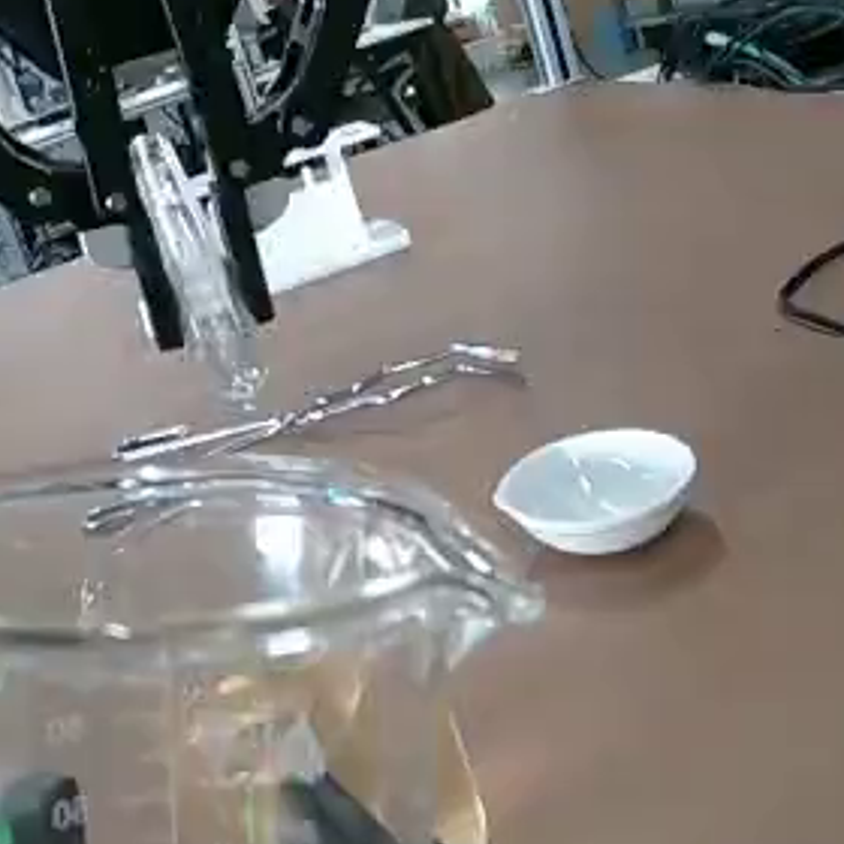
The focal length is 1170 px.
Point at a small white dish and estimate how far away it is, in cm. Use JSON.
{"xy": [595, 495], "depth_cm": 40.4}
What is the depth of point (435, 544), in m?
0.14
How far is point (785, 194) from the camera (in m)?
0.72
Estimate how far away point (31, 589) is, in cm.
17.4
